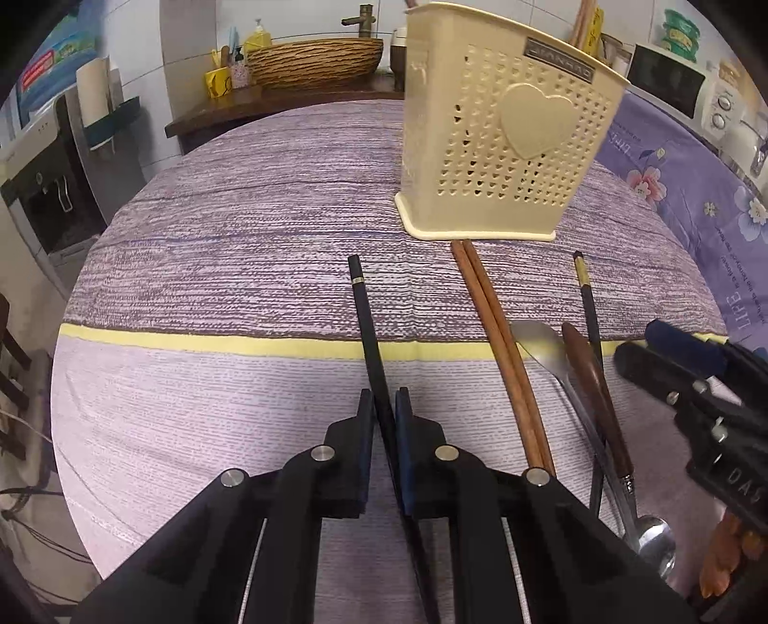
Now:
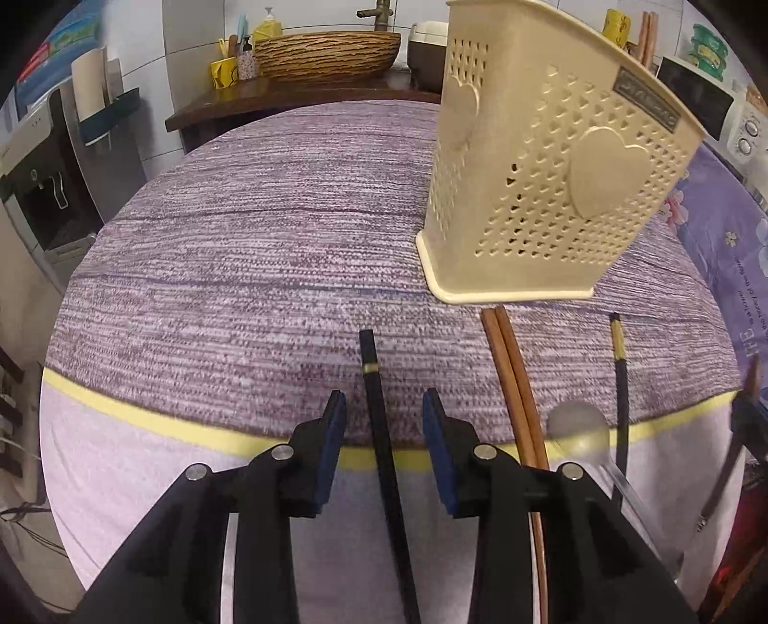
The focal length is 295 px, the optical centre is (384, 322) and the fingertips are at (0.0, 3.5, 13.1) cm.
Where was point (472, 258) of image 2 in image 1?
[436, 197]
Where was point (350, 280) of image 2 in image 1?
[341, 226]
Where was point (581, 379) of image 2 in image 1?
[546, 298]
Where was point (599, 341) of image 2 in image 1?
[563, 272]
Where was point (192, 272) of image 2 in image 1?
[208, 230]
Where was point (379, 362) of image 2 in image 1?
[364, 278]
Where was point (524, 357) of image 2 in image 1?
[491, 278]
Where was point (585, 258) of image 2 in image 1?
[537, 199]
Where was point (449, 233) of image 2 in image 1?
[415, 179]
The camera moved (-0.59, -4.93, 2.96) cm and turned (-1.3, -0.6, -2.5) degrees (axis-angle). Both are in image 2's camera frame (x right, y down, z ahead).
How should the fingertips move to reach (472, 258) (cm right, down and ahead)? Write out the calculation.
Match in image 1: (436, 197)
Lens distortion: too large to triangulate
Estimated depth ≈ 14.0 cm
Right of the camera ≈ 4.4 cm
Down from the camera ≈ -3.2 cm
From the fingertips = (right, down, depth) - fingertips = (4.4, -3.2, 14.0) - (0.0, 3.5, 13.1) = (4.4, -6.7, 0.9) cm
Between the fingers? no
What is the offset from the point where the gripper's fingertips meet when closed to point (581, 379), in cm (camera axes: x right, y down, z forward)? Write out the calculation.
Match in image 1: (546, 298)
Lens distortion: too large to triangulate
Estimated depth ≈ 14.4 cm
Right of the camera ≈ 11.6 cm
Down from the camera ≈ 3.4 cm
From the fingertips = (right, down, depth) - fingertips = (11.6, 3.4, 14.4) - (0.0, 3.5, 13.1) = (11.6, -0.1, 1.3) cm
Between the fingers? no
